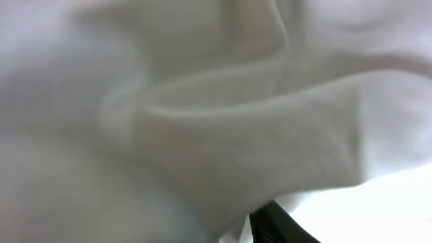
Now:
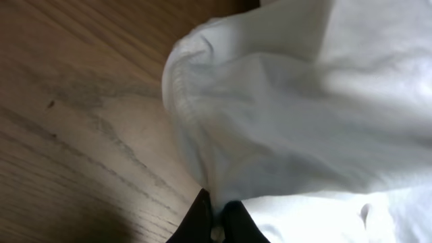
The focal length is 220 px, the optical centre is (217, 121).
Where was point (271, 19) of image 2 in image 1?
out of view
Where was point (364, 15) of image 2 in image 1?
out of view
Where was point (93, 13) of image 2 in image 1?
out of view
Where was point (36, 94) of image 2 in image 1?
out of view
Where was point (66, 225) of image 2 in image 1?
out of view
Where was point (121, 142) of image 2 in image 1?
out of view
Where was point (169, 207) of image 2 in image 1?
out of view
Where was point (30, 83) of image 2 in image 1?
out of view
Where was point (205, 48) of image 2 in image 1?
out of view
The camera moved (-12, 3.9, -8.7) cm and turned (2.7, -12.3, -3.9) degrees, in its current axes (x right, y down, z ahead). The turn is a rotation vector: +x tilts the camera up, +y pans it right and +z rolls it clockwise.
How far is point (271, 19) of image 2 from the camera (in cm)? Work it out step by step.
Same point in image 1: out of view, so can't triangulate
Depth by eye ≈ 16.1 cm
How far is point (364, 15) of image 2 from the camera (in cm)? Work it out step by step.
Same point in image 1: out of view, so can't triangulate
Depth by eye ≈ 16.4 cm
